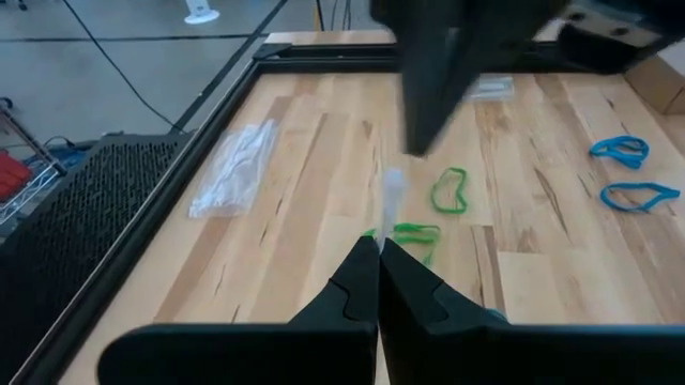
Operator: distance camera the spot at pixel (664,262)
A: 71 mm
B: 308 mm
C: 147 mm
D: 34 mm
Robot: B
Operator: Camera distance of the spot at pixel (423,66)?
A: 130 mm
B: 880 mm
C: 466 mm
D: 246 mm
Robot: A
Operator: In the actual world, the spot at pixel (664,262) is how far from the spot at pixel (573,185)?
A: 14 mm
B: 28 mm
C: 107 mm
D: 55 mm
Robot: C
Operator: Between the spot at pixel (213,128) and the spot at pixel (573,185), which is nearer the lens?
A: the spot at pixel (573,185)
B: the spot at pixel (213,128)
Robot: A
